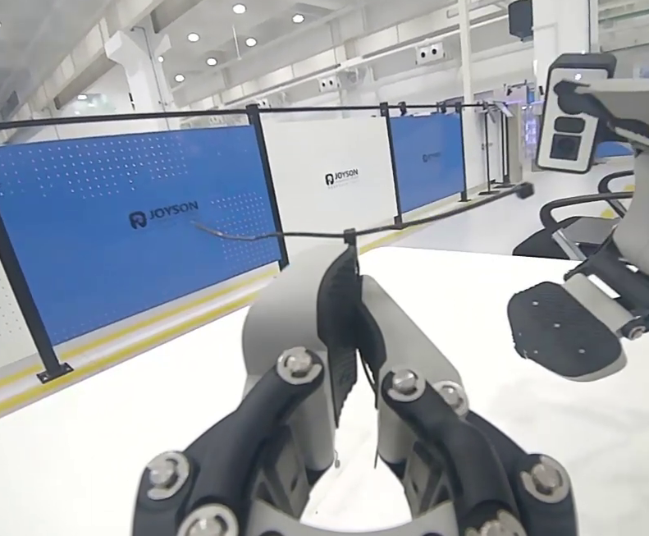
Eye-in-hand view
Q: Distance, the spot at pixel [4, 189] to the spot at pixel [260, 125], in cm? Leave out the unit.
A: 138.8
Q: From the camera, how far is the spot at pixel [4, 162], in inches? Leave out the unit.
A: 64.0
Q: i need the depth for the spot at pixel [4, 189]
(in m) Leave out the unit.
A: 1.628
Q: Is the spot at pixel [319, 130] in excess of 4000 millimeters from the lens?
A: No
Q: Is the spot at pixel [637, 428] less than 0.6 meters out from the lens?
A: Yes
